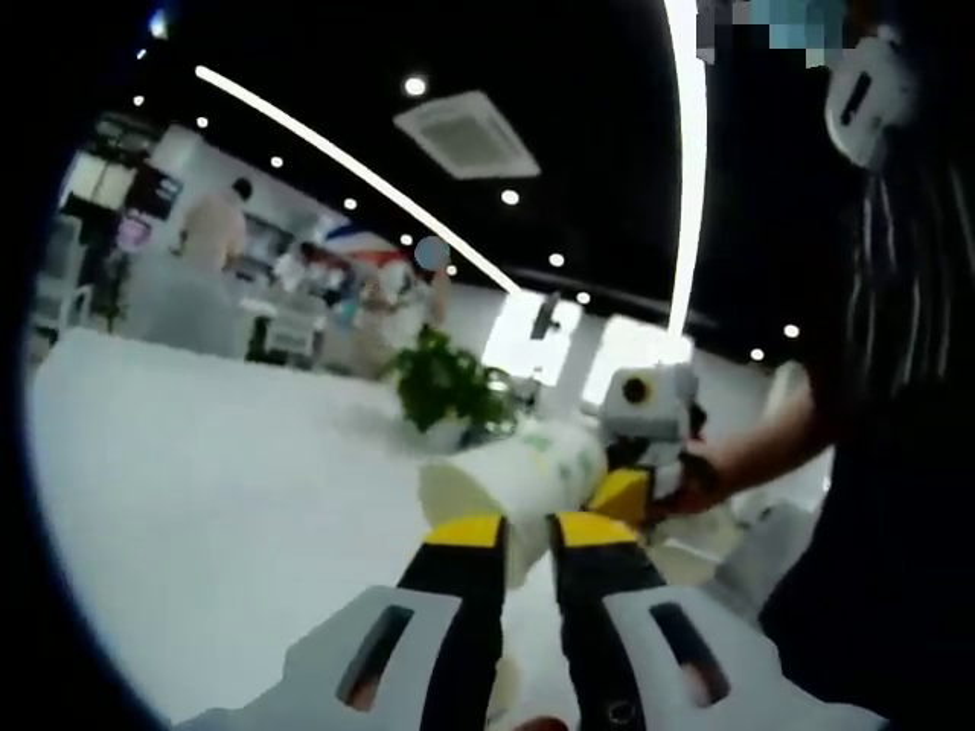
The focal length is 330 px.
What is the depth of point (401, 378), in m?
0.829
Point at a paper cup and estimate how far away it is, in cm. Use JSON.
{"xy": [529, 475], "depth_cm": 13.0}
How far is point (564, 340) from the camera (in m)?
5.943
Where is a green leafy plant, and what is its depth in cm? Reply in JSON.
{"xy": [445, 381], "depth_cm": 74.6}
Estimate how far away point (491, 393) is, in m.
0.832
